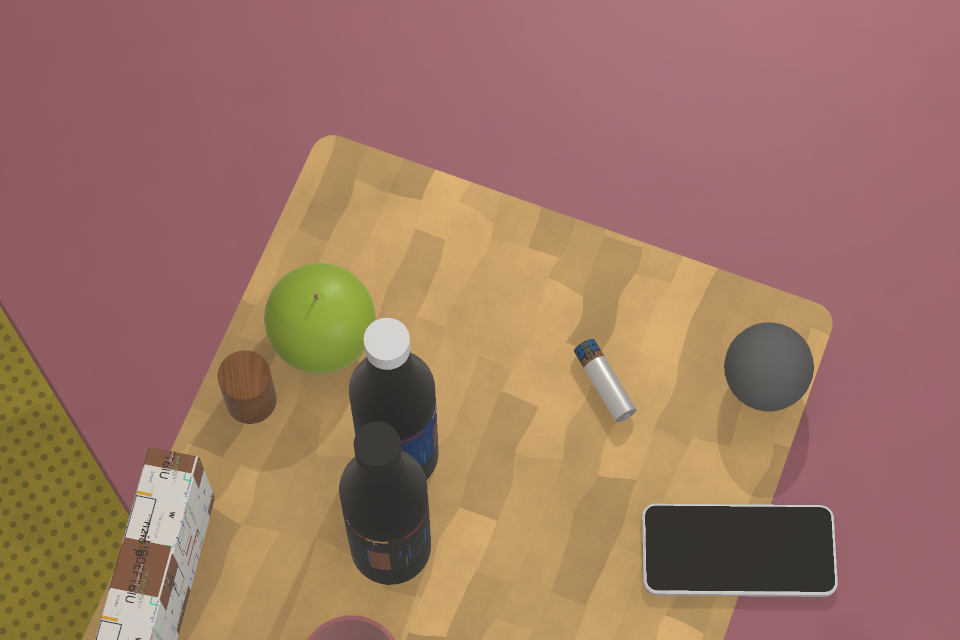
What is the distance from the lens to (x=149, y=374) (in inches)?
63.16

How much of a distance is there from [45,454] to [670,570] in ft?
3.96

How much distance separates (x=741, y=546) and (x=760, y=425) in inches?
3.93

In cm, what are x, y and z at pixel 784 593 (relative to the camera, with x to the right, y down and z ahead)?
(22.2, 20.0, 153.2)

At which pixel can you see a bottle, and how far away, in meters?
[385,507], 1.395 meters

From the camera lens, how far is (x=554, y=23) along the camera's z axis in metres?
1.72

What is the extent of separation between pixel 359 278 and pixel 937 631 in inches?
20.13

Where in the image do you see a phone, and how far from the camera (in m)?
(739, 550), 1.543 m

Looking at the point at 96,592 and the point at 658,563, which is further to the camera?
the point at 96,592

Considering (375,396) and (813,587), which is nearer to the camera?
(375,396)

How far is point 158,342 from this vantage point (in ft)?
5.30

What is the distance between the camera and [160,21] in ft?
5.65

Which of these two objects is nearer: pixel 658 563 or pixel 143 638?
pixel 143 638

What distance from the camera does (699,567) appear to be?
1538mm

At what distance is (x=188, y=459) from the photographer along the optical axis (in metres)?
1.48

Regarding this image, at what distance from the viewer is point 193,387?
1600 millimetres

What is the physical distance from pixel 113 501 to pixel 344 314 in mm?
1057

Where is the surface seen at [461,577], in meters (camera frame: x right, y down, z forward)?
(-0.014, 0.190, 1.543)

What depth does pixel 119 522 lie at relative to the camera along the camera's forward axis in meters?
2.51
